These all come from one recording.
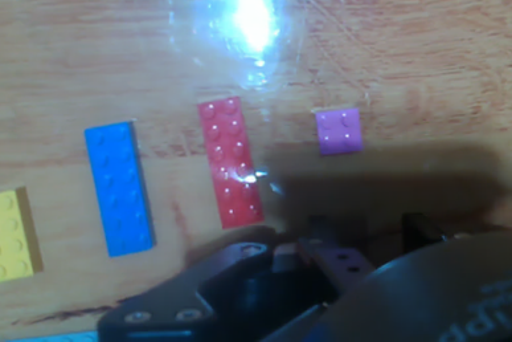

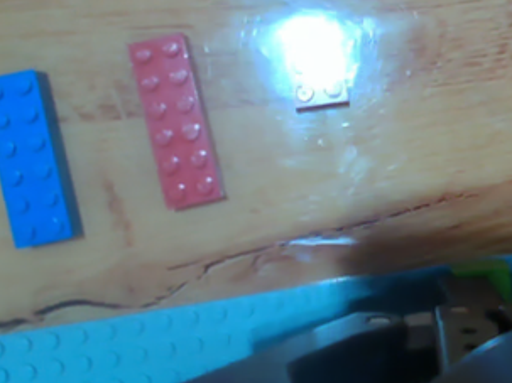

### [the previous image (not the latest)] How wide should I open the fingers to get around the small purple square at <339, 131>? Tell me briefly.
Around 0.6 inches, I'd say.

